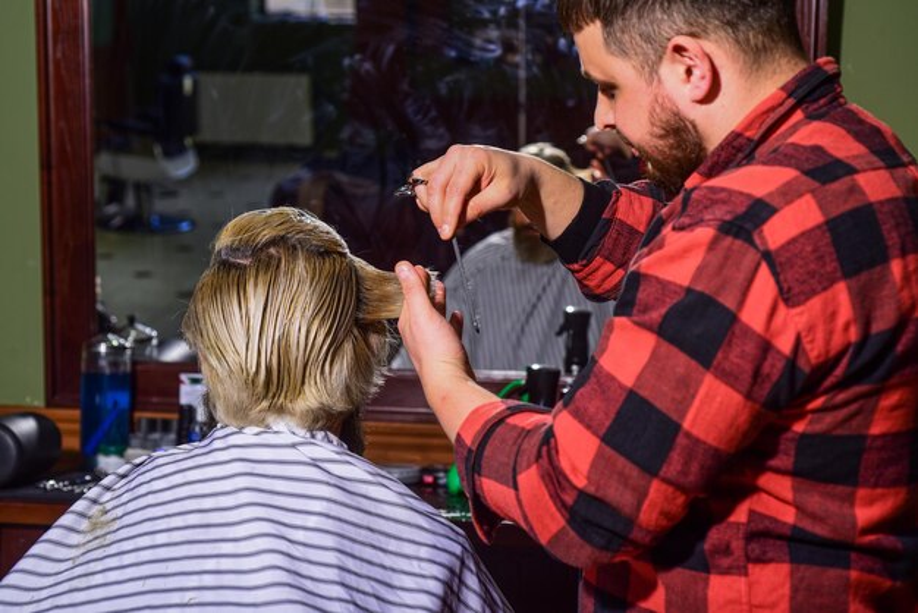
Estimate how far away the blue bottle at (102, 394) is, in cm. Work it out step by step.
Opposite edges: (105, 333), (105, 473)
Physical size: about 32.5 cm
Size in the image = 473 - 333 = 140 px
Focal length: about 1220 px
Distance from the camera = focal length * physical size / size in the image = 1220 * 32.5 / 140 = 283.2 cm
